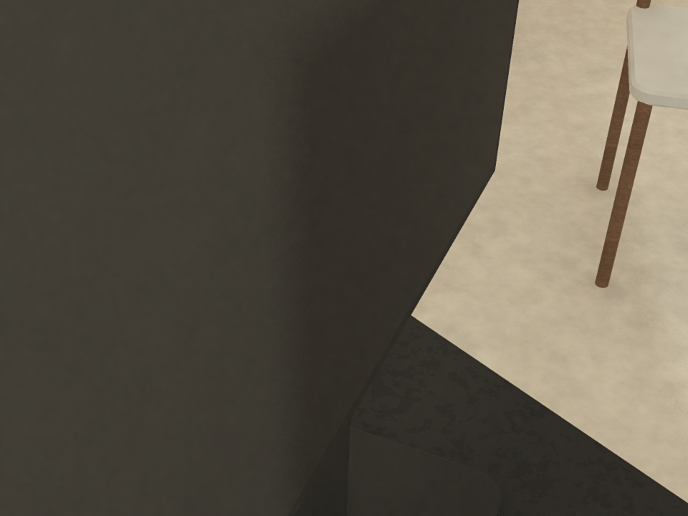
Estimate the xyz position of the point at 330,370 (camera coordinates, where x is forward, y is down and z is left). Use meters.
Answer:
(0.476, 0.057, 0.007)

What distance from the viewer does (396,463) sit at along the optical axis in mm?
681

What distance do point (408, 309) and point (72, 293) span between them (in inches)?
14.79

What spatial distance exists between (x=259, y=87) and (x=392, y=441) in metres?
0.43

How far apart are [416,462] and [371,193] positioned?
0.936ft

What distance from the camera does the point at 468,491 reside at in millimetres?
662

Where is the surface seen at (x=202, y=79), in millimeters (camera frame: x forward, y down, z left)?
(278, -52, 41)

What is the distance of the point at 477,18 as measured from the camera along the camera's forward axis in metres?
0.57

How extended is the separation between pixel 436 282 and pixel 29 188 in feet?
5.89

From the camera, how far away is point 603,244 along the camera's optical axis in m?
2.11

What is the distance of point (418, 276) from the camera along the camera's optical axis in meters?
0.60

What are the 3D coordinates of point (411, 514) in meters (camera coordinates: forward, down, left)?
(0.645, 0.174, -0.045)

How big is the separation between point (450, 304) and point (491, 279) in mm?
129

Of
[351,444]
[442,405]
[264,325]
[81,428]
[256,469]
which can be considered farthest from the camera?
[442,405]

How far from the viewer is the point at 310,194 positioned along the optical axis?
38.5cm

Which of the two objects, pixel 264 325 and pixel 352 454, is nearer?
pixel 264 325

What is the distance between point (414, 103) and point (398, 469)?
11.64 inches

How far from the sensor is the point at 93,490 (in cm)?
28.2

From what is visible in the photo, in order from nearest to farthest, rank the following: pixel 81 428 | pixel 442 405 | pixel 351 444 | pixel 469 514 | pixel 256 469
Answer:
pixel 81 428 → pixel 256 469 → pixel 469 514 → pixel 351 444 → pixel 442 405

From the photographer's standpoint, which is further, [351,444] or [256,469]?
[351,444]

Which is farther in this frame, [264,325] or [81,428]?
[264,325]

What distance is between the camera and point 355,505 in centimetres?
65.0

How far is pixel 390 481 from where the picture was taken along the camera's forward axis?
668mm
